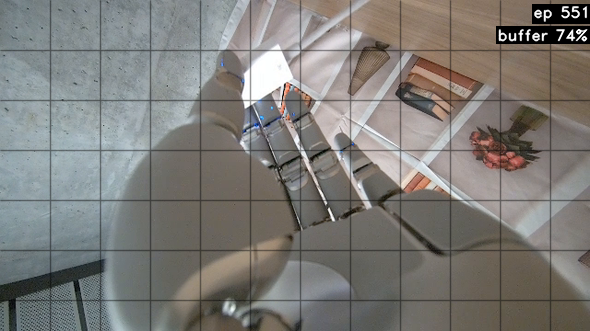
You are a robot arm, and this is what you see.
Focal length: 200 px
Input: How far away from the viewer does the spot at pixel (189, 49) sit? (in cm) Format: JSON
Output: {"answer_cm": 89.1}
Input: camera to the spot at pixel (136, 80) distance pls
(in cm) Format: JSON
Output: {"answer_cm": 82.7}
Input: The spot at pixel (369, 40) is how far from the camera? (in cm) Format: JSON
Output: {"answer_cm": 53.6}
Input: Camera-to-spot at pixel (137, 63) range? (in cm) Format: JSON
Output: {"answer_cm": 80.0}
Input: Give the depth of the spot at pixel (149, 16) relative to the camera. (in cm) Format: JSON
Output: {"answer_cm": 74.7}
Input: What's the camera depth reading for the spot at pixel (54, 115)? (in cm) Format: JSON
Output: {"answer_cm": 72.0}
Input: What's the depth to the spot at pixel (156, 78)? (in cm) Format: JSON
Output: {"answer_cm": 86.8}
